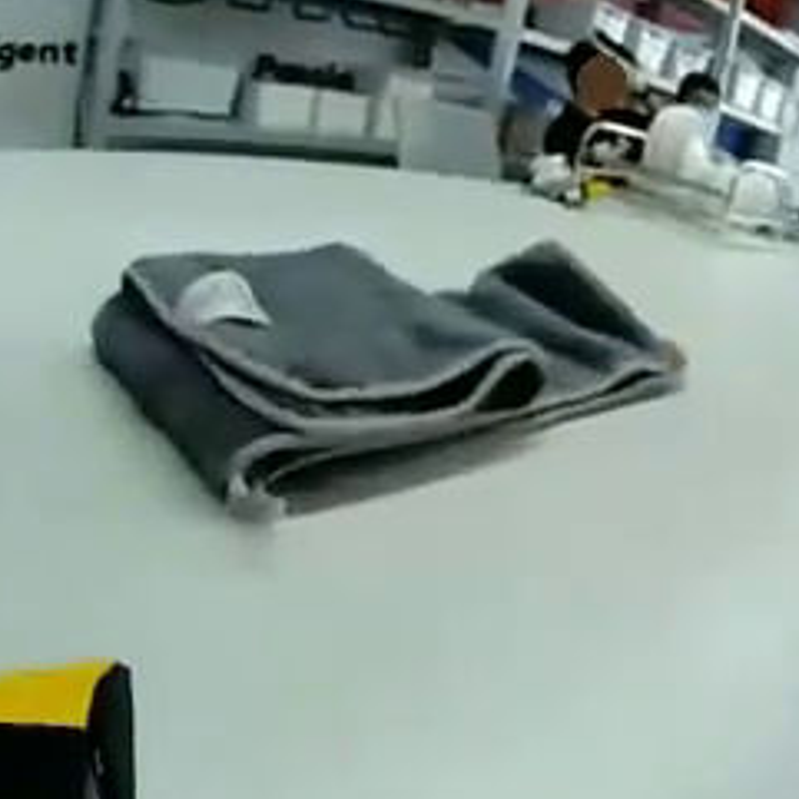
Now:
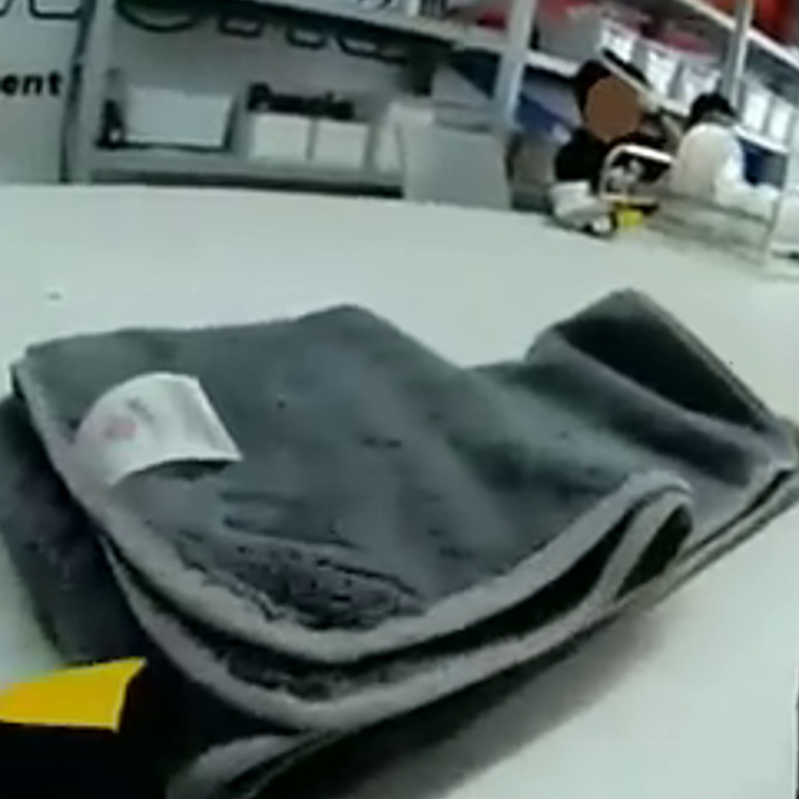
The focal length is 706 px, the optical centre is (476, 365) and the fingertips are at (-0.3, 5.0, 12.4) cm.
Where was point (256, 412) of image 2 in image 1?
[278, 301]
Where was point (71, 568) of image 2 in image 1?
[176, 371]
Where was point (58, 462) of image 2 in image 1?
[165, 317]
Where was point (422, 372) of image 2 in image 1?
[387, 286]
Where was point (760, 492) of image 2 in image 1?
[622, 379]
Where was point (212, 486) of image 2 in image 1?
[253, 332]
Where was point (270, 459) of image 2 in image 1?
[286, 324]
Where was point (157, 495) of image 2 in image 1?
[226, 330]
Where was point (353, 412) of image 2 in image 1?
[339, 305]
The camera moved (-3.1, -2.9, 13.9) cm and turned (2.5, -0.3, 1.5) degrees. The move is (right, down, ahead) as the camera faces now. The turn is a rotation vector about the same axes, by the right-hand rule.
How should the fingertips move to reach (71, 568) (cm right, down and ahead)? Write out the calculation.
Same point in image 1: (176, 371)
Lens distortion: too large to triangulate
Estimated depth ~ 13.9 cm
Right of the camera ~ -9.4 cm
Down from the camera ~ 4.7 cm
From the fingertips = (right, down, depth) - fingertips = (-9.4, 4.7, 13.9) - (-0.3, 5.0, 12.4) = (-9.1, -0.3, 1.5) cm
If I closed now, would that point be between the fingertips? no
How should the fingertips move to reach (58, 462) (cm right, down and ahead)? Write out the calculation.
Same point in image 1: (165, 317)
Lens distortion: too large to triangulate
Estimated depth ~ 15.0 cm
Right of the camera ~ -10.3 cm
Down from the camera ~ 2.4 cm
From the fingertips = (right, down, depth) - fingertips = (-10.3, 2.4, 15.0) - (-0.3, 5.0, 12.4) = (-10.0, -2.6, 2.6) cm
If I closed now, would that point be between the fingertips? no
